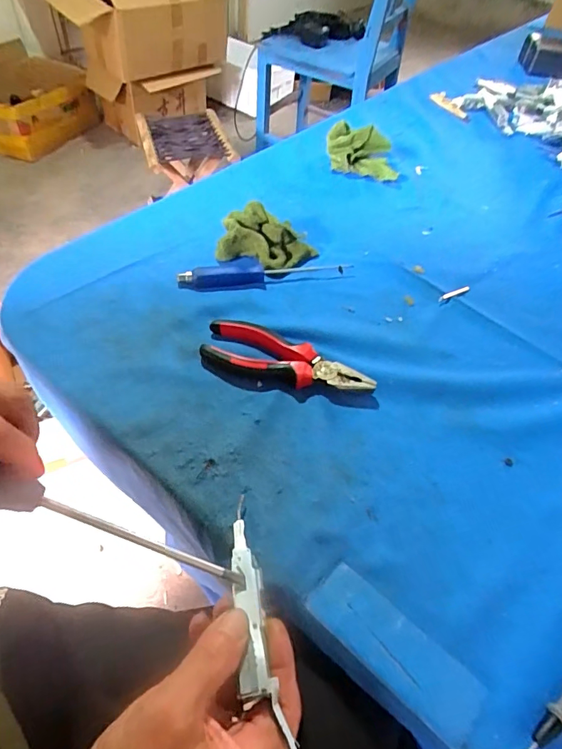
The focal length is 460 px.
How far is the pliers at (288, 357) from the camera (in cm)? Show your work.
Opposite edges: (200, 346), (376, 382)
Real size across the line of sight ≈ 16.5 cm
Size in pixels = √((376 − 200)² + (382 − 346)²) = 180 px
Depth = focal length × real size / size in pixels = 460 × 16.5 / 180 = 42.2 cm
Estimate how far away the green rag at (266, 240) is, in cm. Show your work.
Opposite edges: (219, 239), (318, 256)
Real size across the line of sight ≈ 11.3 cm
Size in pixels = √((318 − 219)² + (256 − 239)²) = 100 px
Depth = focal length × real size / size in pixels = 460 × 11.3 / 100 = 52.0 cm
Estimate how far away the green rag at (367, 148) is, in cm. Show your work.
Opposite edges: (326, 149), (390, 149)
Real size across the line of sight ≈ 9.3 cm
Size in pixels = 390 − 326 = 64 px
Depth = focal length × real size / size in pixels = 460 × 9.3 / 64 = 66.8 cm
